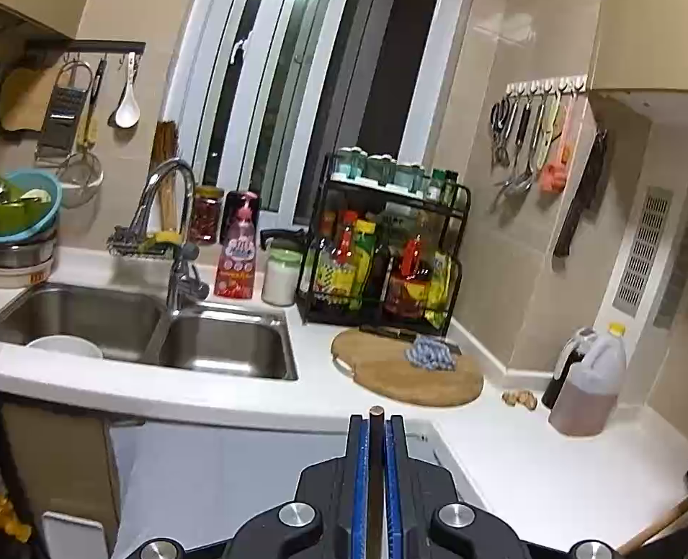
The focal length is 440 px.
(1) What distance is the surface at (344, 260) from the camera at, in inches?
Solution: The camera is 44.0 inches from the surface at (344, 260).
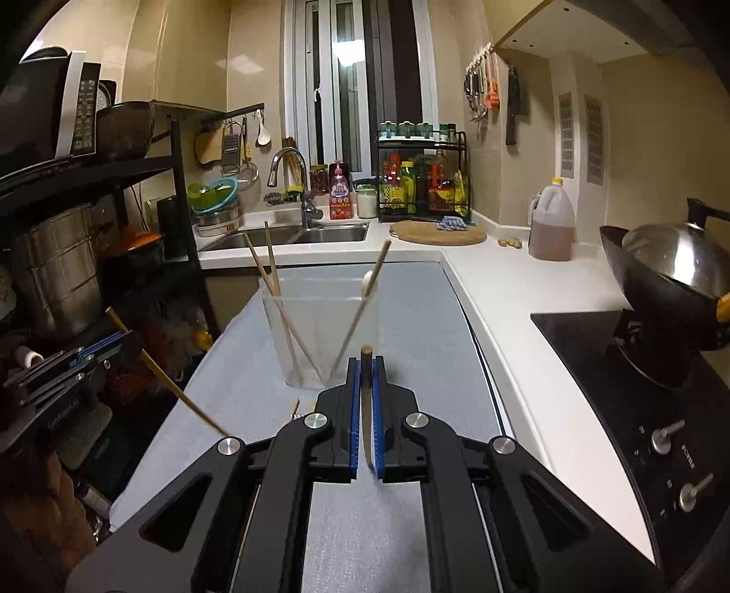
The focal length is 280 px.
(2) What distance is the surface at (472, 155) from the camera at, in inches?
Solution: The camera is 40.1 inches from the surface at (472, 155).
